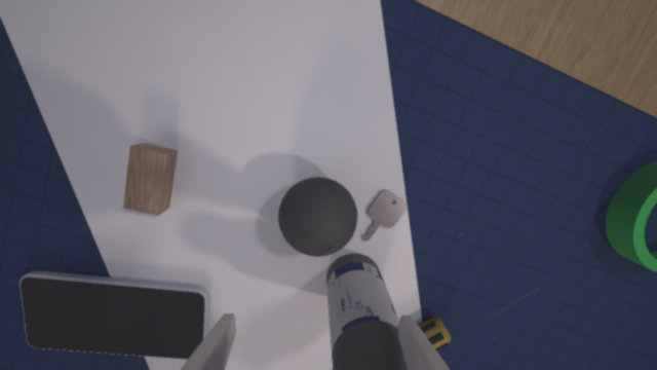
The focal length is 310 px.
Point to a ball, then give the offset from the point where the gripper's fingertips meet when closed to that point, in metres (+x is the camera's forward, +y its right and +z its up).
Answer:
(317, 216), offset (0.031, -0.001, 0.054)

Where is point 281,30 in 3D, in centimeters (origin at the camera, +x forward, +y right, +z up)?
(21.5, -3.3, 10.8)

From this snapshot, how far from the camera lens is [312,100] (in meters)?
0.228

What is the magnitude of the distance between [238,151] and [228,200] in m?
0.041

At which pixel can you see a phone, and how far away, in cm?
(113, 315), 25.6 cm

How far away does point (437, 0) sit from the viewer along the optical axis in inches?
33.14

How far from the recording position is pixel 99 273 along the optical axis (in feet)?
0.838

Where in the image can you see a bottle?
(361, 317)

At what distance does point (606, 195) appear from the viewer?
259 mm

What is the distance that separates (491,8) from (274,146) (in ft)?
3.001

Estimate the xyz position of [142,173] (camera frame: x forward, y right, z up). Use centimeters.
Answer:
(21.7, -13.2, 0.8)

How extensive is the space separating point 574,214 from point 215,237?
11.94 inches

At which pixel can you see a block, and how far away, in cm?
(150, 178), 21.8 cm

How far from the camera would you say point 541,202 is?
0.258m

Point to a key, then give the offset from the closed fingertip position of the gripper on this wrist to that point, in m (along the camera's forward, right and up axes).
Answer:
(385, 212), offset (0.088, 0.052, 0.052)

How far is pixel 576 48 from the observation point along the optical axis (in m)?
0.891

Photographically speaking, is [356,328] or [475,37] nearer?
[356,328]

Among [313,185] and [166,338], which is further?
[166,338]

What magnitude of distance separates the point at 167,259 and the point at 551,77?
0.335 meters

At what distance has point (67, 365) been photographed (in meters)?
0.276

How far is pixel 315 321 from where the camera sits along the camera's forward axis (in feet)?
0.905

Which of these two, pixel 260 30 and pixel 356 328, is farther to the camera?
pixel 260 30
